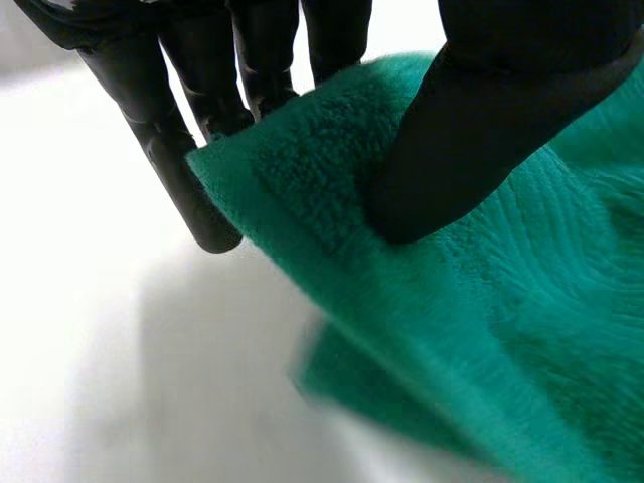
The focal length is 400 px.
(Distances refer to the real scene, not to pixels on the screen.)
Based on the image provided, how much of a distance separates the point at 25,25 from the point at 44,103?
11.7 cm

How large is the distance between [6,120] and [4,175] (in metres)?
0.17

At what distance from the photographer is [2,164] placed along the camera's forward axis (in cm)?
35.5

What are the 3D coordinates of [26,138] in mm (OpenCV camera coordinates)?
(-300, -108, 396)

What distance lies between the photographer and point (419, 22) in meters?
0.49

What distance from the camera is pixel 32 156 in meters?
0.36

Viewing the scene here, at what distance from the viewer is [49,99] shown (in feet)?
1.58

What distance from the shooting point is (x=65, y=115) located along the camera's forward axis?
42.9 cm

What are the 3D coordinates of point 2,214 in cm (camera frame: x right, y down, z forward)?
(-23.6, -2.2, 28.8)

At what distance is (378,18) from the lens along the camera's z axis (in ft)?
1.76

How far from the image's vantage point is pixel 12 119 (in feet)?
1.47

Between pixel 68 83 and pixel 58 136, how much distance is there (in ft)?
0.62

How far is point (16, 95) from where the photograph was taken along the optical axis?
0.52m

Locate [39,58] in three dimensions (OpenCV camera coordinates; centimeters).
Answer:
(-37.9, -24.9, 52.3)

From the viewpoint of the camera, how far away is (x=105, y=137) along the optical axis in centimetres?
36.5
